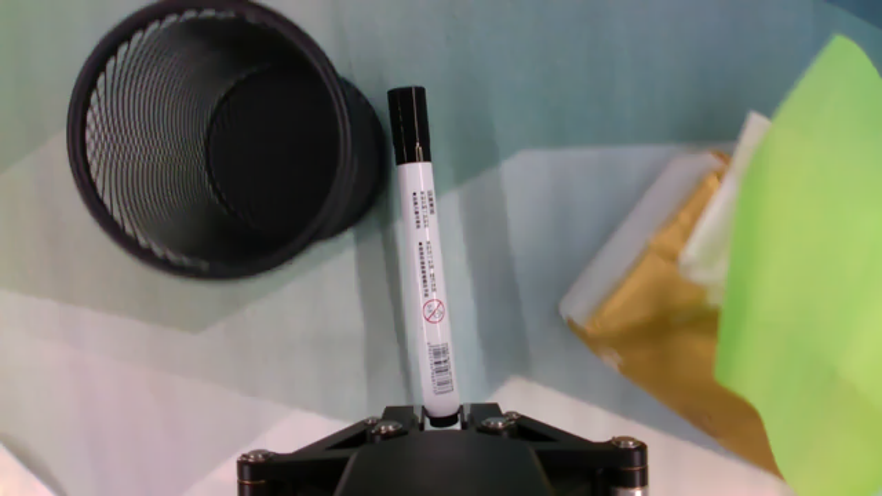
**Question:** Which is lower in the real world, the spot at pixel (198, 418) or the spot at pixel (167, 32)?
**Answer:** the spot at pixel (198, 418)

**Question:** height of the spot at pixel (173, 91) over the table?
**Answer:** 32 mm

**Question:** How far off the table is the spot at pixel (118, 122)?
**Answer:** 62 mm

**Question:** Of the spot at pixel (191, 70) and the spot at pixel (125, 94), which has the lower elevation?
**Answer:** the spot at pixel (191, 70)

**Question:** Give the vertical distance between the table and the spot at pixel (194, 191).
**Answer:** 19 mm

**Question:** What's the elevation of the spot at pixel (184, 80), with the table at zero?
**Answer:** 28 mm

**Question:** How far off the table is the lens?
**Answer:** 311 mm

